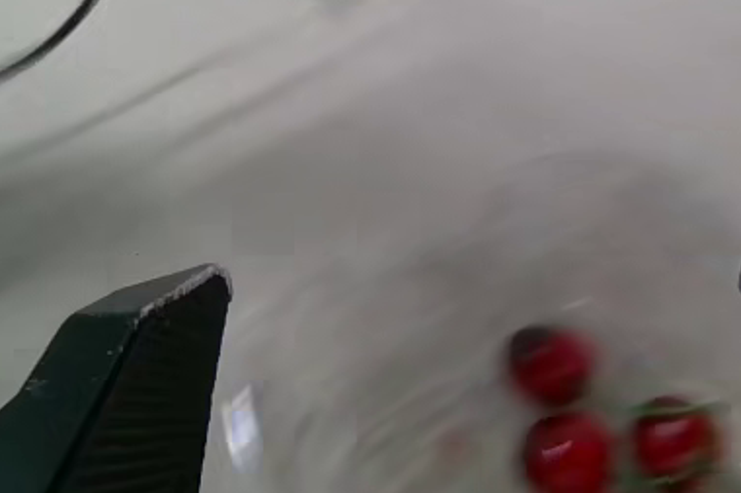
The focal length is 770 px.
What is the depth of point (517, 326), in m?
0.288
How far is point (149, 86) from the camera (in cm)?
40.2
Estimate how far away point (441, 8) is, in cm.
42.6
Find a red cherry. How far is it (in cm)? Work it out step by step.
Location: (568, 449)
Edge pixels: (525, 461), (611, 461)
Apparent span = 611 − 525 = 86 px
Physical span ≈ 2.6 cm
Depth = focal length × physical span / apparent span = 770 × 2.6 / 86 = 23.3 cm
